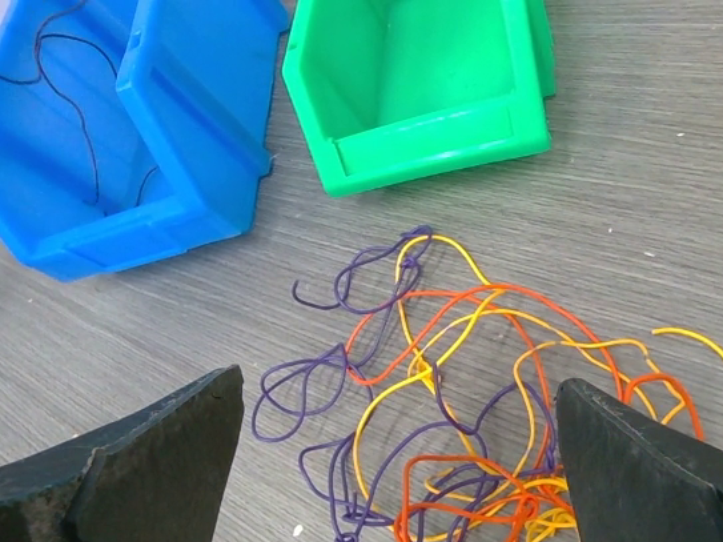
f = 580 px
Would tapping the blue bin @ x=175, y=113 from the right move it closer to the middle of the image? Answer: No.
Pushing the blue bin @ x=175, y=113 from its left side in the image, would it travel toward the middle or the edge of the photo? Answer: The middle.
